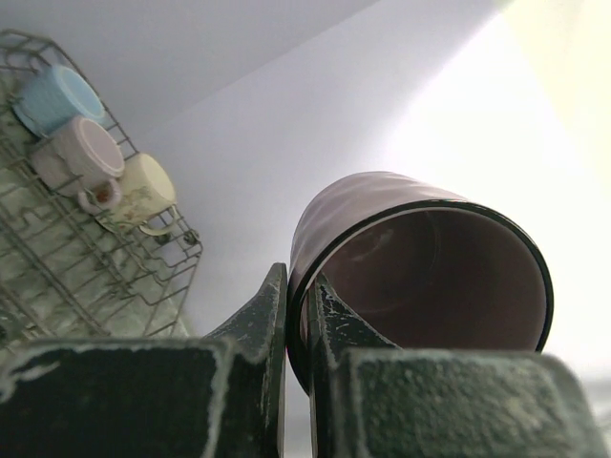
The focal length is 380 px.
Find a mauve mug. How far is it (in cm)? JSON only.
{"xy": [431, 266], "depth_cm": 19.6}
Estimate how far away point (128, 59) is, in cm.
66.4
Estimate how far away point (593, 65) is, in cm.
76.6
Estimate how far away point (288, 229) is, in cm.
79.2
